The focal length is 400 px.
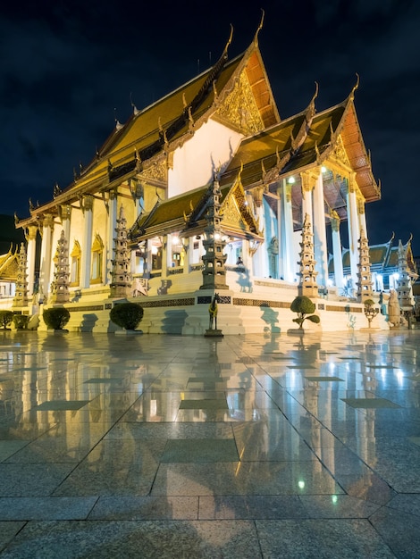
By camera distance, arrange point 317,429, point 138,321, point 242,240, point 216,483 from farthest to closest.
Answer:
point 242,240, point 138,321, point 317,429, point 216,483

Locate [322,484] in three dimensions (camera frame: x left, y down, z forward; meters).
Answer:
(-0.51, 0.92, 1.80)

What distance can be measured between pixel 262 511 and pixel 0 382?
162 inches

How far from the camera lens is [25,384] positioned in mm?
4543

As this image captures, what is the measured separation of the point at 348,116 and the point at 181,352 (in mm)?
26008

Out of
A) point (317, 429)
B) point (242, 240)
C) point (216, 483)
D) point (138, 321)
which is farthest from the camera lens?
point (242, 240)

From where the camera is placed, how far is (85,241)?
100 feet

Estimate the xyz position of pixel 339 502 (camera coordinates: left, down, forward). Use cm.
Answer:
(-53, 91, 163)

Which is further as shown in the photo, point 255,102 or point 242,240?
point 255,102

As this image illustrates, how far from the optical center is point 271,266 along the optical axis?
1215 inches

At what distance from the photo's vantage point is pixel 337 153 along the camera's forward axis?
1142 inches

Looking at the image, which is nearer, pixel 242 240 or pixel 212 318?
pixel 212 318

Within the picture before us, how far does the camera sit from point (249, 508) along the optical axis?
157cm

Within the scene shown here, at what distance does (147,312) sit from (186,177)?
12.8m

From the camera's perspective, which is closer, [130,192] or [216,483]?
[216,483]

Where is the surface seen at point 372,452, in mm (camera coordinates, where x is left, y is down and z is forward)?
(-901, 961, 2223)

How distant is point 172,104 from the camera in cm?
3172

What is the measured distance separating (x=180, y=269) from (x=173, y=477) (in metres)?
19.4

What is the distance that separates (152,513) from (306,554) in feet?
1.95

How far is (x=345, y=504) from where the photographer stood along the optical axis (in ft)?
5.26

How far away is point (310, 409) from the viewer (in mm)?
3230

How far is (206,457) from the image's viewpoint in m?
2.15

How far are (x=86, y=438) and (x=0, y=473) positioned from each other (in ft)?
1.93
